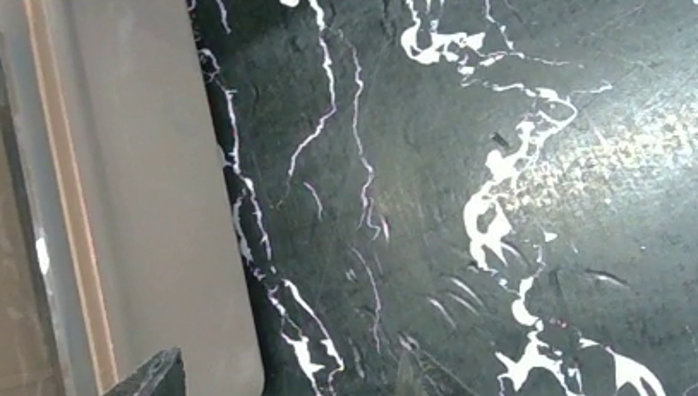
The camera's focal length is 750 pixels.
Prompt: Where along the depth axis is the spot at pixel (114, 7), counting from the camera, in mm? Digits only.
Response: 265

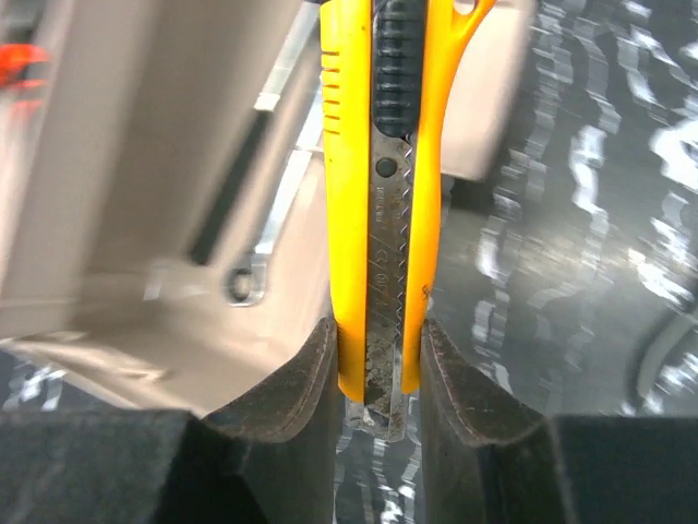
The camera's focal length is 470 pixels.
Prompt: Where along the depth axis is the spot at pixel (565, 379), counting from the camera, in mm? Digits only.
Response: 283

